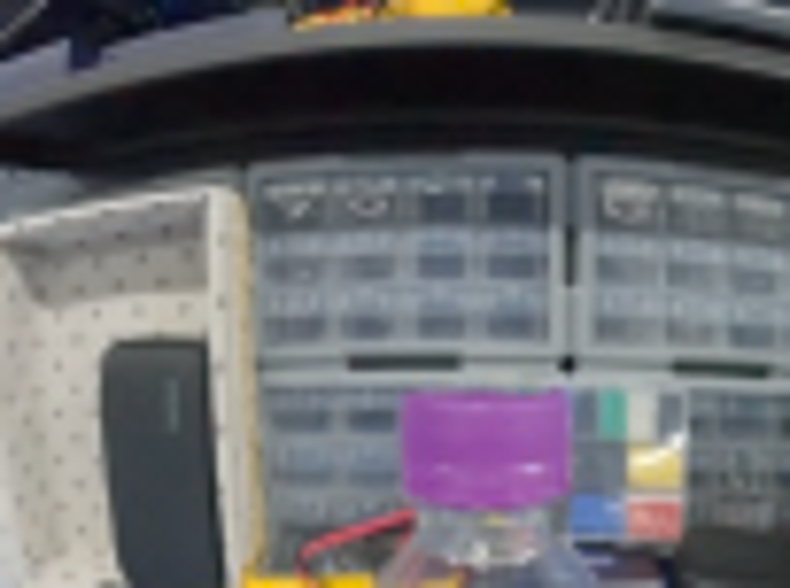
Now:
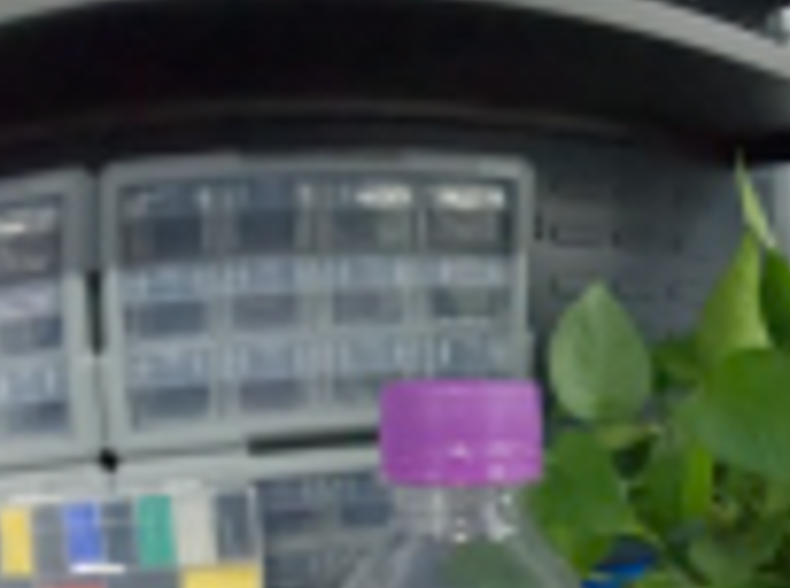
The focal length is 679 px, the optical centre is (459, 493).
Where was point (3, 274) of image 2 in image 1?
[495, 218]
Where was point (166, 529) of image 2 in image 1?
[621, 414]
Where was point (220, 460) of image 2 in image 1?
[651, 374]
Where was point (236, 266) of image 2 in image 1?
[672, 240]
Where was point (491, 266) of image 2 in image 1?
out of view
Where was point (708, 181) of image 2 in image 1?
out of view
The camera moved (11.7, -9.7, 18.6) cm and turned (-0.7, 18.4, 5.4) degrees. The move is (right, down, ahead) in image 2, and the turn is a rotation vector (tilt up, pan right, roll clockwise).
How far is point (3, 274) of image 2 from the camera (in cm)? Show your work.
Same point in image 1: (495, 218)
Lens distortion: too large to triangulate
Estimated depth ≈ 32.7 cm
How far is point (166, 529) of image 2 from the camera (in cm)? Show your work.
Same point in image 1: (621, 414)
Lens distortion: too large to triangulate
Estimated depth ≈ 36.3 cm
